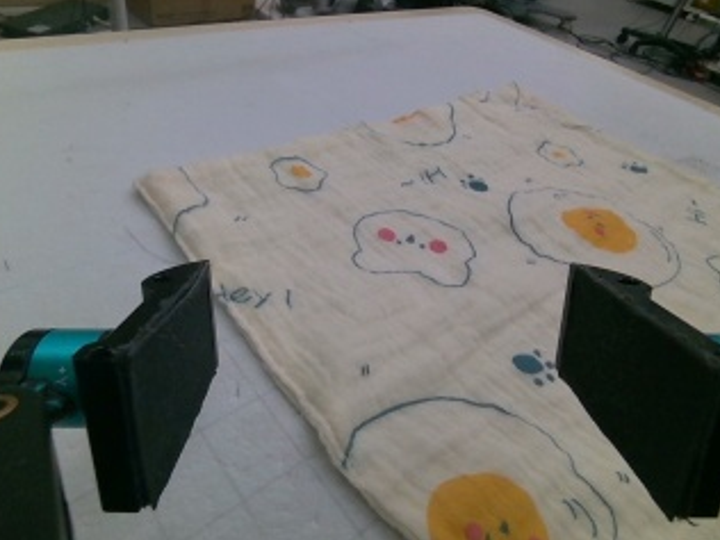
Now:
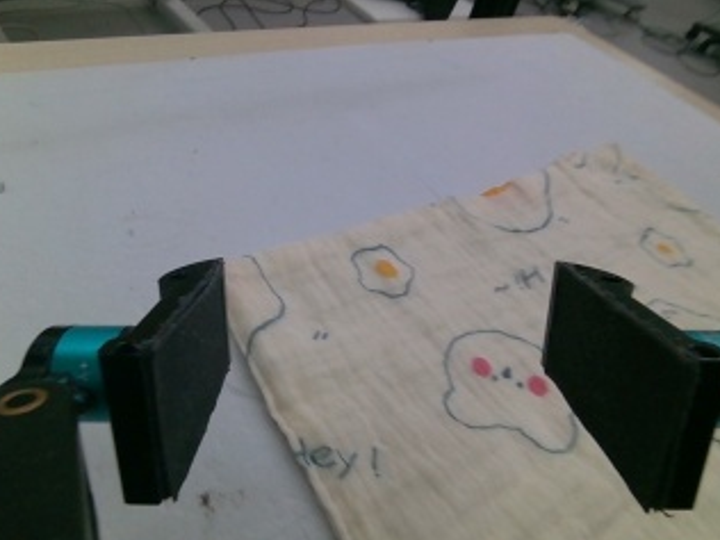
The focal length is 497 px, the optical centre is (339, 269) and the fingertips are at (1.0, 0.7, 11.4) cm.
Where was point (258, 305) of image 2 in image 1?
[184, 197]
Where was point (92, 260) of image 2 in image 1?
[34, 180]
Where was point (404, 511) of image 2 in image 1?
[313, 326]
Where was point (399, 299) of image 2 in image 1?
[313, 192]
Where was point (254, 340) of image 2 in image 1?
[179, 219]
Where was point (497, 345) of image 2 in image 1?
[402, 220]
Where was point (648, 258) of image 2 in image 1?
[543, 161]
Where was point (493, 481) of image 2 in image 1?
[393, 304]
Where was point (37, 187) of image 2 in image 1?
out of view
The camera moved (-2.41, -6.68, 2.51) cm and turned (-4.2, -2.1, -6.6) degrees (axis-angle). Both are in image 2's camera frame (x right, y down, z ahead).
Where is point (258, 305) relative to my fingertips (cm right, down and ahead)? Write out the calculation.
Match in image 1: (184, 197)
Lens distortion: small
Corrected for the turn = (184, 197) rotated by (4.2, 2.1, 6.6) degrees = (213, 144)
Parallax in y = 144 - 305 = -161 px
Pixels from centre = 144 - 269 = -125 px
Depth = (focal length × move down - pixels from centre × move ahead) / parallax = (497 × (-6.68) - (-125) × 2.51) / (-161) = (-3319.96 - (-313.75)) / (-161) = -3006.21 / (-161) = 18.7 cm
Right of the camera = (x - centre x) × depth / focal length = (258 - 339) × 18.7 / 497 = -3.0 cm
Down from the camera = (y - centre y) × depth / focal length = (305 - 269) × 18.7 / 497 = 1.4 cm
From the fingertips = (right, down, depth) - fingertips = (-3.0, 1.4, 18.7) - (1.0, 0.7, 11.4) = (-4.0, 0.7, 7.3) cm
Would the fingertips close on that exact spot? no
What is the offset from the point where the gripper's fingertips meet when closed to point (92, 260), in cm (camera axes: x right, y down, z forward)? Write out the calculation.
Match in image 1: (34, 180)
Lens distortion: small
Corrected for the turn = (34, 180) rotated by (4.2, 2.1, 6.6) degrees = (67, 111)
Parallax in y = 111 - 260 = -149 px
Pixels from centre = 111 - 269 = -158 px
Depth = (focal length × move down - pixels from centre × move ahead) / parallax = (497 × (-6.68) - (-158) × 2.51) / (-149) = (-3319.96 - (-396.58)) / (-149) = -2923.38 / (-149) = 19.6 cm
Right of the camera = (x - centre x) × depth / focal length = (92 - 339) × 19.6 / 497 = -9.7 cm
Down from the camera = (y - centre y) × depth / focal length = (260 - 269) × 19.6 / 497 = -0.4 cm
From the fingertips = (right, down, depth) - fingertips = (-9.7, -0.4, 19.6) - (1.0, 0.7, 11.4) = (-10.7, -1.1, 8.2) cm
Would the fingertips close on that exact spot? no
